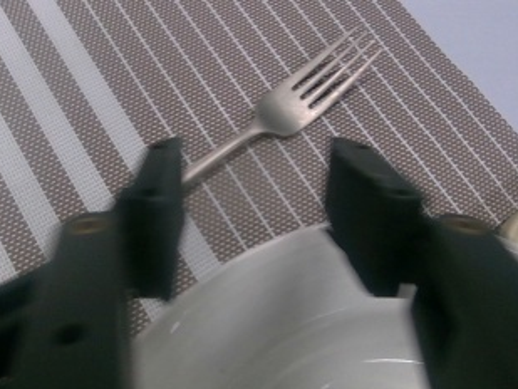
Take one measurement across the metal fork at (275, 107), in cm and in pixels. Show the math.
Physical span ≈ 2.3 cm
Edge pixels: (265, 93), (295, 133)
Apparent span = sqrt((295 - 265)^2 + (133 - 93)^2) = 50 px
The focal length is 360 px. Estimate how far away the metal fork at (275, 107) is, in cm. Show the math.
Distance = focal length * physical span / apparent span = 360 * 2.3 / 50 = 16.6 cm
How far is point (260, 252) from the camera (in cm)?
11.1
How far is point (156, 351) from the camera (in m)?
0.10
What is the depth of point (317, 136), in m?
0.16
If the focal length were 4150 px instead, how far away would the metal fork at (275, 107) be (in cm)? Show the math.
Distance = focal length * physical span / apparent span = 4150 * 2.3 / 50 = 190.9 cm
